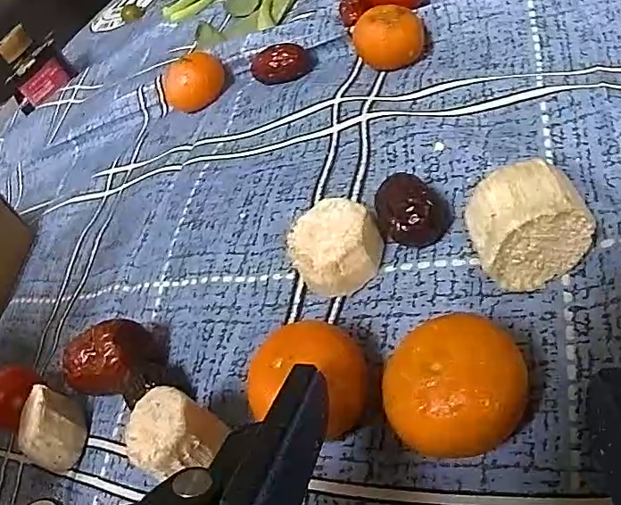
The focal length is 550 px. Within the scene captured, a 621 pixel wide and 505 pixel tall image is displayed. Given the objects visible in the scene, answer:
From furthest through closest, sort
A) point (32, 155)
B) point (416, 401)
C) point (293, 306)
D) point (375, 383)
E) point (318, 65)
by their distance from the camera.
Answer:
point (32, 155) > point (318, 65) > point (293, 306) > point (375, 383) > point (416, 401)

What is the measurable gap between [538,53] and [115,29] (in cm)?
49.6

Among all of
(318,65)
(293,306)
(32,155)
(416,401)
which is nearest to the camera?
(416,401)

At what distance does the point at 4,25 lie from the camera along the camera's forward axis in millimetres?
1132

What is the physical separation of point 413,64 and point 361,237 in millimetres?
108

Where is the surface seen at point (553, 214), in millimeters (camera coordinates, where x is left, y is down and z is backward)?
(-58, -9, -122)

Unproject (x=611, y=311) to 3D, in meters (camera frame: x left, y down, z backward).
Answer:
(-0.075, 0.016, -0.123)

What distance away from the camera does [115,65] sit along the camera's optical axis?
1.485ft

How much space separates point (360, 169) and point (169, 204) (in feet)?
0.333

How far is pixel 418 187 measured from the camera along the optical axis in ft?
0.547

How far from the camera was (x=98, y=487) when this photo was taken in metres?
0.178

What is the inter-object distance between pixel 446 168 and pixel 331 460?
0.103m

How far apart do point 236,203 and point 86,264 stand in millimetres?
98

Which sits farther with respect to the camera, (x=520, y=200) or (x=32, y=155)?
(x=32, y=155)

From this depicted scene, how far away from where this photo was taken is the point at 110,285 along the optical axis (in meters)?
0.245

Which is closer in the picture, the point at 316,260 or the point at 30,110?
the point at 316,260

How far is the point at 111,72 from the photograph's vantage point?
443 millimetres

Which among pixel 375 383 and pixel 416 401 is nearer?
pixel 416 401

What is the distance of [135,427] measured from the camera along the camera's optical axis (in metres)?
0.145

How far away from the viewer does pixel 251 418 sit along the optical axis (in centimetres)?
16.1

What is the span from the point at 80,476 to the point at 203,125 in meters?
0.188

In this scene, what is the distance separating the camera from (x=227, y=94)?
30.1 cm

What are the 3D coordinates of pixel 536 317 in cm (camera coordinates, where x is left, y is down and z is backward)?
(-5.9, 1.8, -13.5)
